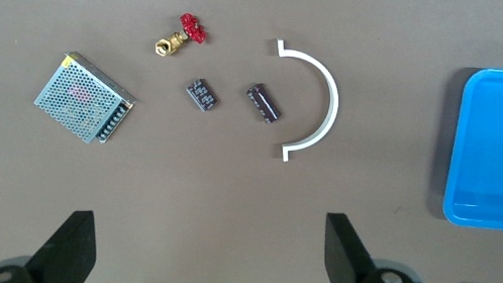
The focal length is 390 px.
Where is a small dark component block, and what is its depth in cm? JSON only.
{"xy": [257, 92], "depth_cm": 61.9}
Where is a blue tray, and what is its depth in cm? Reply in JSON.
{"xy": [501, 172], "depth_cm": 65.6}
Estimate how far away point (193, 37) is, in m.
0.59
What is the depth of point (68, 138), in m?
0.67
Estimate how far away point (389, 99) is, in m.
0.64
